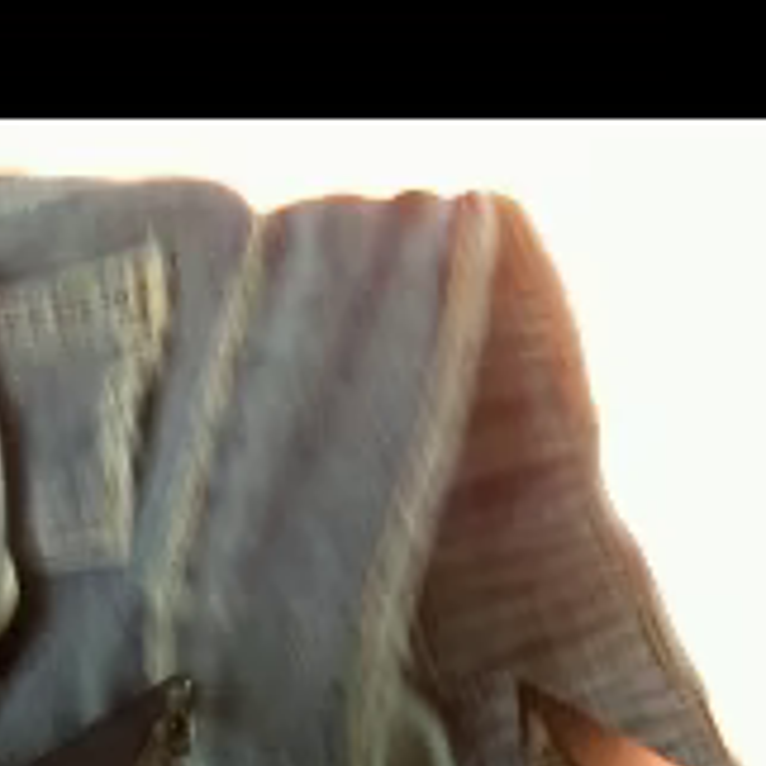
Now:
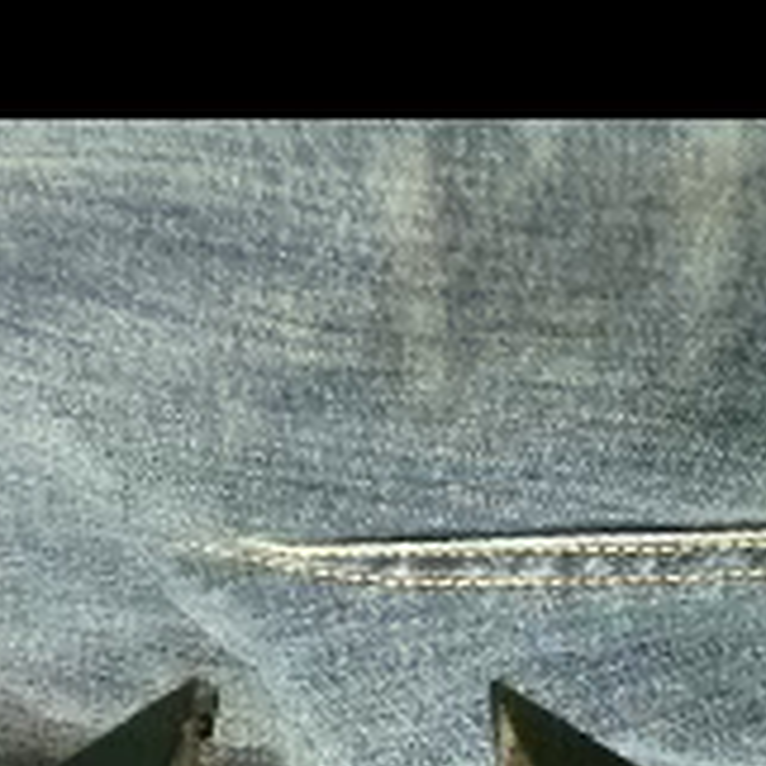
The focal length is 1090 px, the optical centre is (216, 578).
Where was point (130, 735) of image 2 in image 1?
on the gripper
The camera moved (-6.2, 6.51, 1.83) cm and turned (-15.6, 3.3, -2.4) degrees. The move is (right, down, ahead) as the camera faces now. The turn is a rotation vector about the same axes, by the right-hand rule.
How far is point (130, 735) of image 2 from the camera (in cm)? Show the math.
Match in image 1: it moves with the camera, so can't triangulate
Estimated depth ~ 14.3 cm
